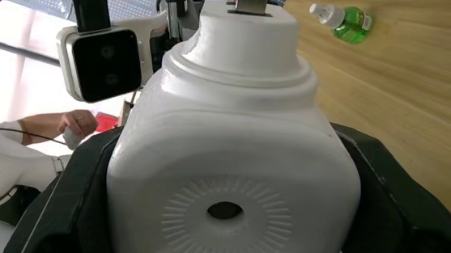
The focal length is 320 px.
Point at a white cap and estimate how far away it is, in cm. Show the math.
Position in the image: (331, 15)
Edges: (310, 6), (342, 20)
Size in pixels = √((342 − 310)² + (20 − 6)²) = 35 px
Real size ≈ 4.6 cm
Depth = focal length × real size ÷ size in pixels = 320 × 4.6 ÷ 35 = 42.1 cm
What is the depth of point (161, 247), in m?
0.076
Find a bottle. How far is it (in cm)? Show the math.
Position in the image: (351, 23)
Edges: (311, 5), (367, 33)
Size in pixels = √((367 − 311)² + (33 − 5)²) = 63 px
Real size ≈ 8.2 cm
Depth = focal length × real size ÷ size in pixels = 320 × 8.2 ÷ 63 = 41.7 cm
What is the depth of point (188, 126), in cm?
6.3
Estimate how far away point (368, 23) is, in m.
0.412
